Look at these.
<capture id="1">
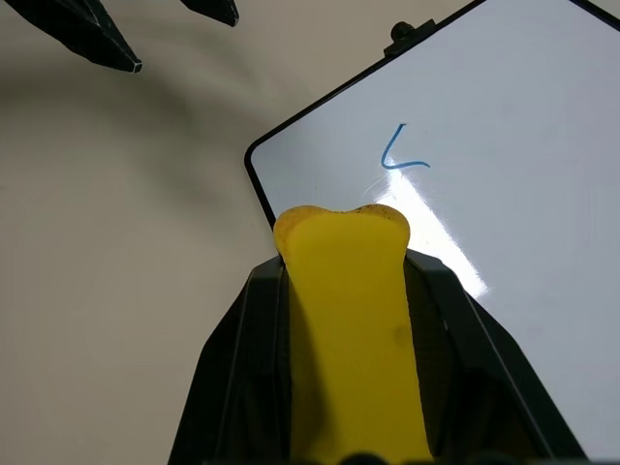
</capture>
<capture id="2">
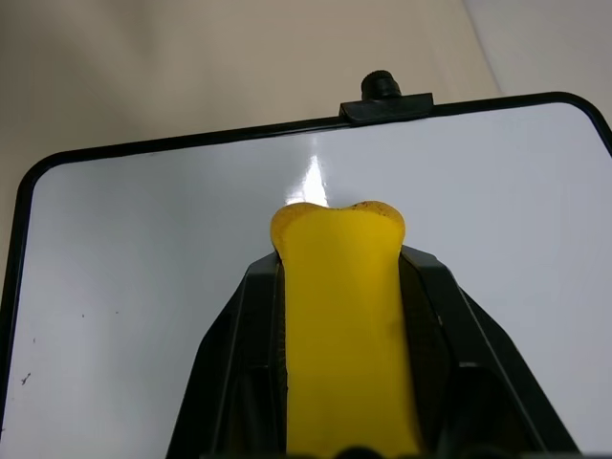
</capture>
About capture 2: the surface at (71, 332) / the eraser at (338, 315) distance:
7 cm
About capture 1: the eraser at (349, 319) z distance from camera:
8 cm
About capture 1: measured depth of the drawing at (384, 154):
19 cm
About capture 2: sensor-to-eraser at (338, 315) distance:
8 cm
